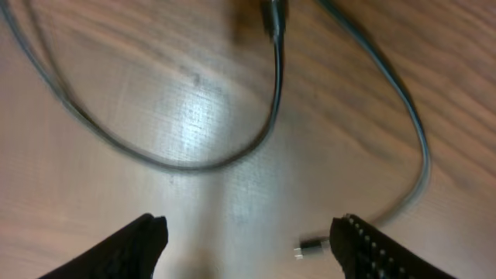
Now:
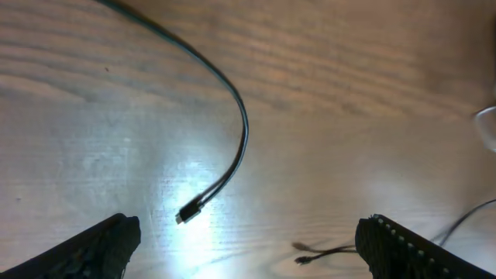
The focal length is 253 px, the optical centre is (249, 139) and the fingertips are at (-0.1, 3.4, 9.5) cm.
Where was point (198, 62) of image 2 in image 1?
[410, 116]
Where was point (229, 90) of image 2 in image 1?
[423, 152]
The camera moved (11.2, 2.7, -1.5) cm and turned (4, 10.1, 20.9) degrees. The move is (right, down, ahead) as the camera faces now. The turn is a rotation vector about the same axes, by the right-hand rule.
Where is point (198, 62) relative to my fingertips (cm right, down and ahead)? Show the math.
In image 1: (410, 116)
Lens distortion: small
Without the rotation = (410, 116) rotated by (-4, -10.1, -20.9) degrees = (339, 92)
Disparity in x = 339 - 198 = 141 px
Pixels from centre = 339 - 249 = 90 px
Depth = (focal length * move right - pixels from centre * move ahead) / disparity = (253 * 11.2 - 90 * (-1.5)) / 141 = (2833.6 - (-135)) / 141 = 2968.6 / 141 = 21.1 cm
Right of the camera = (x - centre x) * depth / focal length = (198 - 249) * 21.1 / 253 = -4.3 cm
Down from the camera = (y - centre y) * depth / focal length = (62 - 139) * 21.1 / 253 = -6.4 cm
From the fingertips = (right, down, depth) - fingertips = (-4.3, -6.4, 21.1) - (-0.1, 3.4, 9.5) = (-4.2, -9.8, 11.6) cm
Between the fingers? no
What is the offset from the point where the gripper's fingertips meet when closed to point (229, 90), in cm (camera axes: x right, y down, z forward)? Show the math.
In image 1: (423, 152)
Lens distortion: small
Without the rotation = (423, 152) rotated by (-4, -10.1, -20.9) degrees = (361, 118)
Disparity in x = 361 - 229 = 132 px
Pixels from centre = 361 - 249 = 112 px
Depth = (focal length * move right - pixels from centre * move ahead) / disparity = (253 * 11.2 - 112 * (-1.5)) / 132 = (2833.6 - (-168)) / 132 = 3001.6 / 132 = 22.7 cm
Right of the camera = (x - centre x) * depth / focal length = (229 - 249) * 22.7 / 253 = -1.8 cm
Down from the camera = (y - centre y) * depth / focal length = (90 - 139) * 22.7 / 253 = -4.4 cm
From the fingertips = (right, down, depth) - fingertips = (-1.8, -4.4, 22.7) - (-0.1, 3.4, 9.5) = (-1.7, -7.8, 13.2) cm
Between the fingers? no
